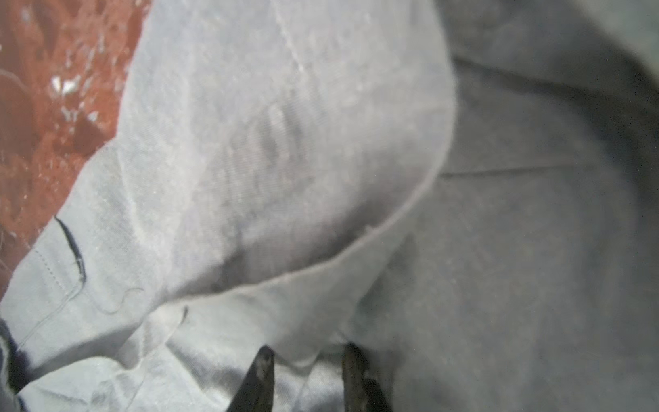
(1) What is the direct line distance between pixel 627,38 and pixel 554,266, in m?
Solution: 0.048 m
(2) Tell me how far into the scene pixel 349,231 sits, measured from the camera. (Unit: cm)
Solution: 8.5 cm
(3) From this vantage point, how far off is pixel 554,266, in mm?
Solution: 75 mm
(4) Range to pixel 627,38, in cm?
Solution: 6.2 cm
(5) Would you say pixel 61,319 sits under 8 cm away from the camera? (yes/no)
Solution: No
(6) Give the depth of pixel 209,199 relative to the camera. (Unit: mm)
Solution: 95 mm
